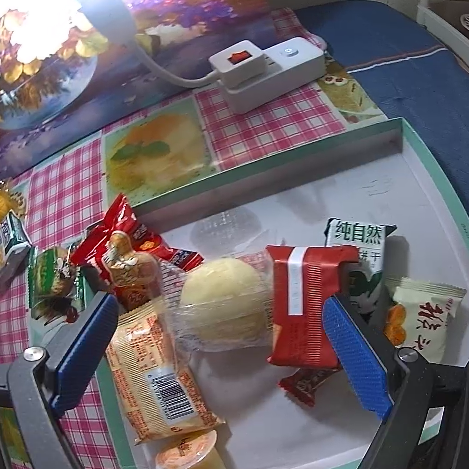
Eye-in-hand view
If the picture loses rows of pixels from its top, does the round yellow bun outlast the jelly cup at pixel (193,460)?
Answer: No.
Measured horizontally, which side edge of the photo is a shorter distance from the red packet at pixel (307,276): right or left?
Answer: Right.
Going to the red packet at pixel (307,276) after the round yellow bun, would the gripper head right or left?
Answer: Right.
